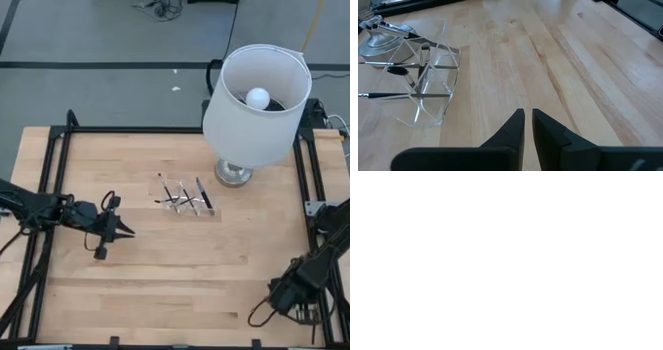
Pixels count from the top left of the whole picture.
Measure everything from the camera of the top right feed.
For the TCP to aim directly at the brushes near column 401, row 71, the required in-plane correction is 0.113 m left and 0.020 m up.
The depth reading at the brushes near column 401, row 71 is 0.143 m.
